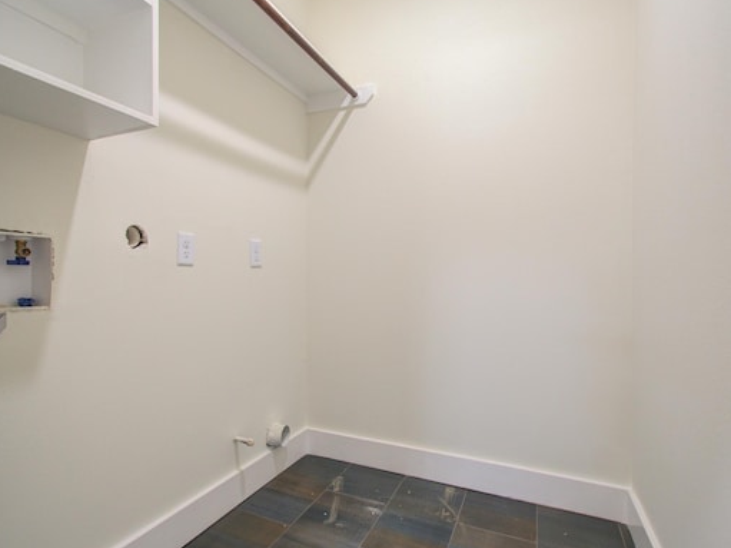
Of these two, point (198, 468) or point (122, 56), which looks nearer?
point (122, 56)

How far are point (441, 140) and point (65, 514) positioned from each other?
187 cm

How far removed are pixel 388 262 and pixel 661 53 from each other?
1.23m

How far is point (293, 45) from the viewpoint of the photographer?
1582 mm

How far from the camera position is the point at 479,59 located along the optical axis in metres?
1.74

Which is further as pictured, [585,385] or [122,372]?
[585,385]

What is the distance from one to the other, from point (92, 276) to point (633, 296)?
1.86 m

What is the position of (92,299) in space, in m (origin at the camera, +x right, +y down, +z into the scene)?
(-0.77, 0.07, 1.09)

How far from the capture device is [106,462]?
1123 millimetres

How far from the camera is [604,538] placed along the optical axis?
4.73 feet

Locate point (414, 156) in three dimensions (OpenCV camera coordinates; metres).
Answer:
(0.23, -0.55, 1.85)

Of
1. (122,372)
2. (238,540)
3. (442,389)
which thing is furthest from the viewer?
(442,389)

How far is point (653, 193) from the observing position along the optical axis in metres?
1.31

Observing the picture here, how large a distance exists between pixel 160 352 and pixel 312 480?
3.18 ft

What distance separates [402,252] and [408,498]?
3.55 ft

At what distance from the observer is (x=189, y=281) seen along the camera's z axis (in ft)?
4.55

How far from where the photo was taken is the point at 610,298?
61.9 inches

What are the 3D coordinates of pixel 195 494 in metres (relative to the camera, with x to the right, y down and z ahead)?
(-0.62, 0.80, 1.41)

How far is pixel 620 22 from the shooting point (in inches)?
61.2

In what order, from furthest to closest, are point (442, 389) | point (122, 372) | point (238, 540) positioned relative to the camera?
point (442, 389), point (238, 540), point (122, 372)

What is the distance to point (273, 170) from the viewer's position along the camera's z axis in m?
1.83

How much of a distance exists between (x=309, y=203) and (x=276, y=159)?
0.31 meters

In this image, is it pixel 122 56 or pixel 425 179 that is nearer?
pixel 122 56
